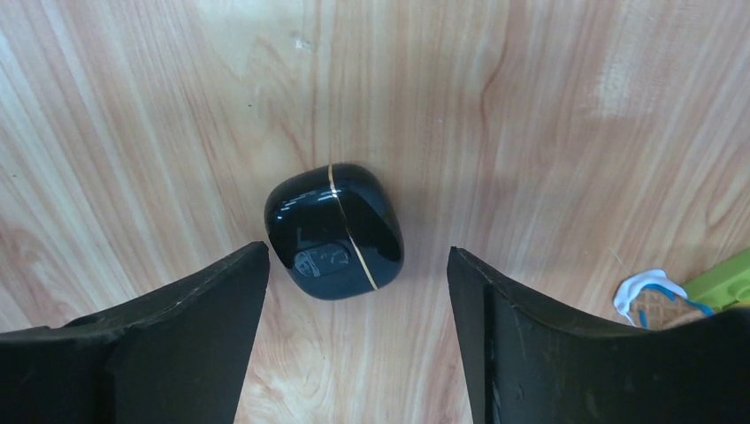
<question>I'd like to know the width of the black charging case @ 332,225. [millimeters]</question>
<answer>43</answer>
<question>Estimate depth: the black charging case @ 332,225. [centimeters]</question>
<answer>12.6</answer>
